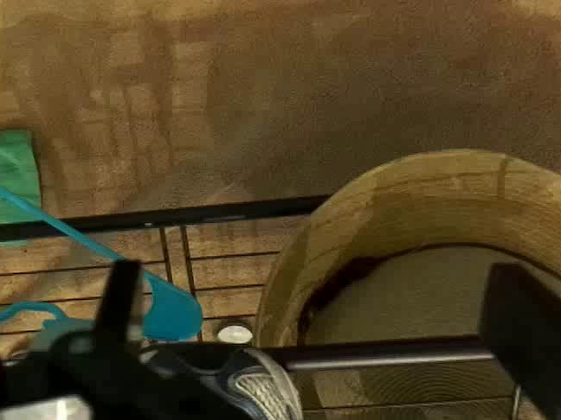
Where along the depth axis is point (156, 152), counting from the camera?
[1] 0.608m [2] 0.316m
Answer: 1
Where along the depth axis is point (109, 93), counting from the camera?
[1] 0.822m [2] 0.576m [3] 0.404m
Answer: 2
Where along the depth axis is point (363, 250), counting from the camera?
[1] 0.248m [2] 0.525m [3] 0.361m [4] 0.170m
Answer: 2
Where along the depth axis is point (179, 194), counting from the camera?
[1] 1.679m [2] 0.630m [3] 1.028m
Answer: 2
